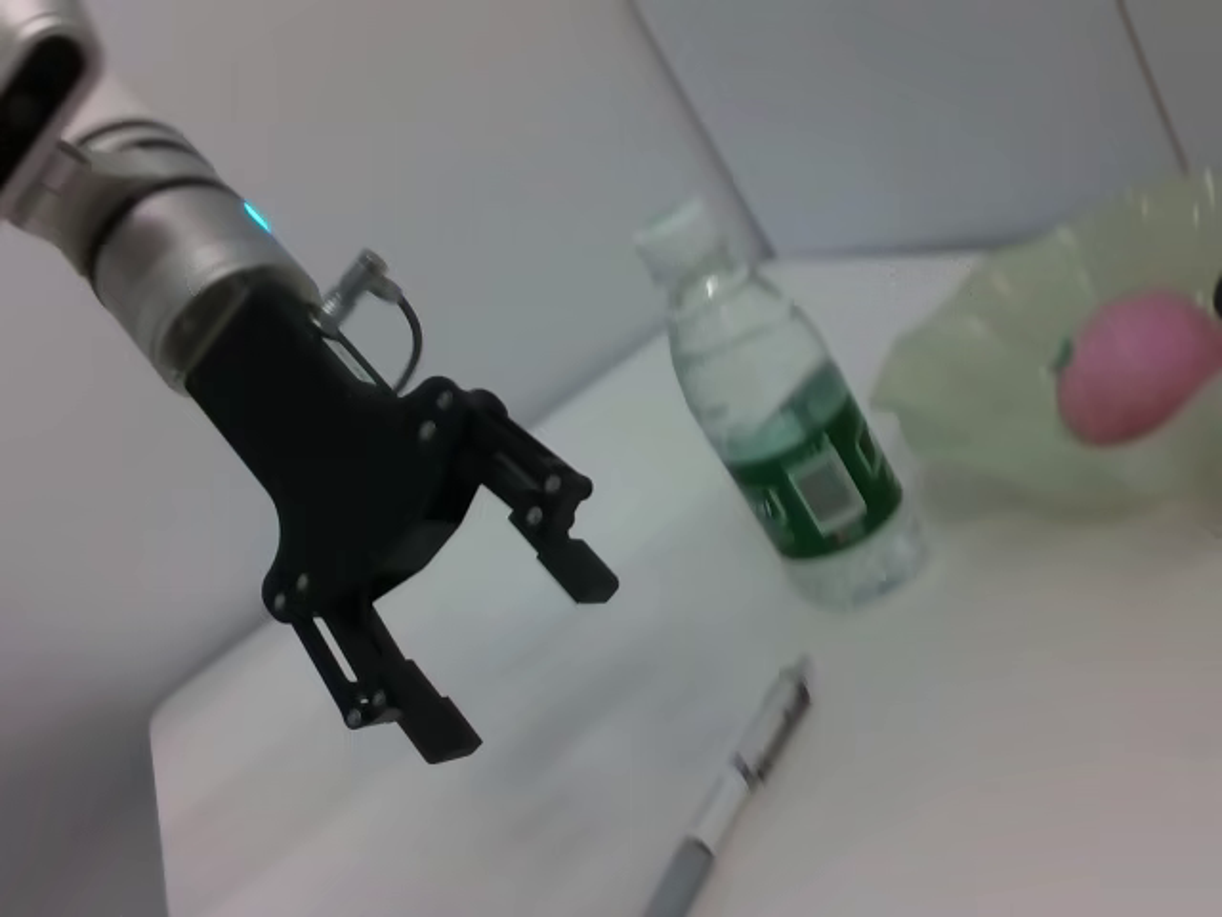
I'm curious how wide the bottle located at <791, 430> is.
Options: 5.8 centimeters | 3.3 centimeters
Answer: 5.8 centimeters
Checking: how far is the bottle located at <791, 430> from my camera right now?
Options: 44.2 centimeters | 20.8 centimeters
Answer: 44.2 centimeters
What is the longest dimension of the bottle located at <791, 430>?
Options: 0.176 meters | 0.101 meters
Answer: 0.176 meters
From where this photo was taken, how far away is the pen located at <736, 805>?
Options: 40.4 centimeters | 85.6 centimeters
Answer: 40.4 centimeters
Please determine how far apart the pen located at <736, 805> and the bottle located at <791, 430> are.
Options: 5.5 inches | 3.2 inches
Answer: 5.5 inches
